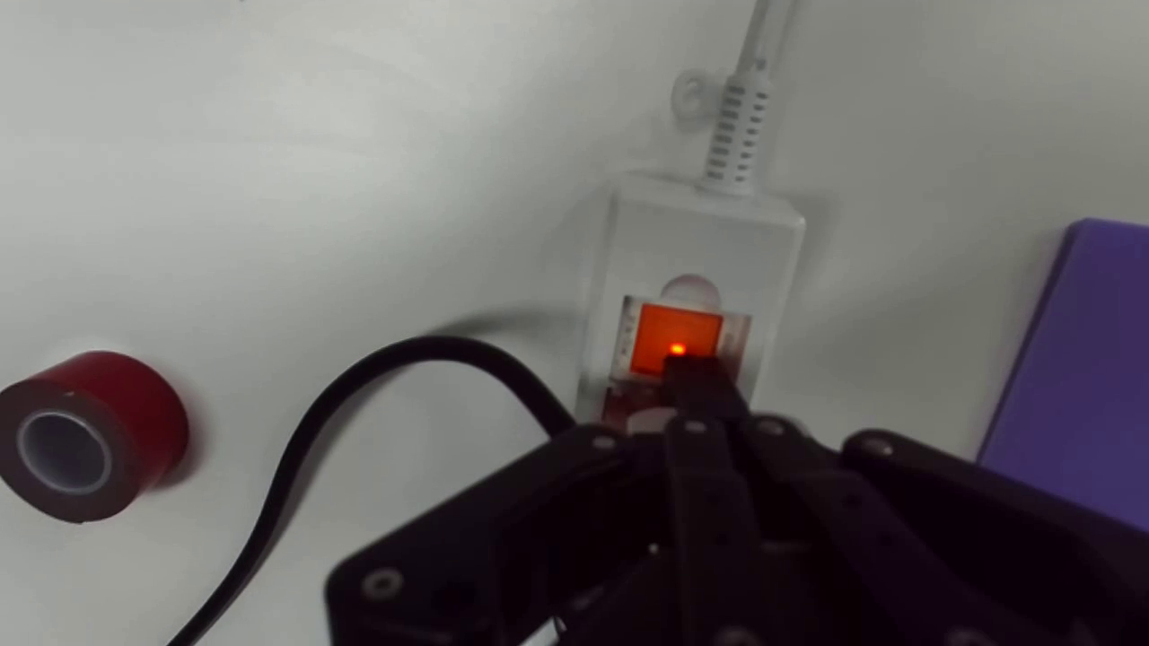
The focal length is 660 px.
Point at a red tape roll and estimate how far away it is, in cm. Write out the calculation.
Position in the image: (93, 418)
Opposite edges: (57, 365), (122, 509)
Apparent span = √((122 − 57)² + (509 − 365)²) = 158 px
Physical span ≈ 5.0 cm
Distance from the camera = focal length × physical span ÷ apparent span = 660 × 5.0 ÷ 158 = 20.9 cm
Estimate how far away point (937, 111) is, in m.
0.184
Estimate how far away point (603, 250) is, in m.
0.162
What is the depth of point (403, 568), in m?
0.088
